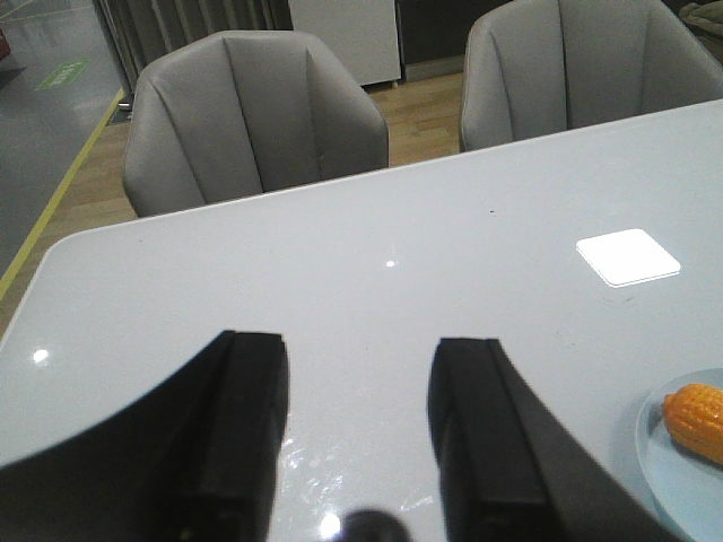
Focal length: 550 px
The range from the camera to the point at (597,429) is 45.7 centimetres.
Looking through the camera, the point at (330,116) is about 108.9 centimetres away.
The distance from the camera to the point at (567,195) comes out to 75.6 centimetres.
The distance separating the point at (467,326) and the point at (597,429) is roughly 15.8 centimetres.
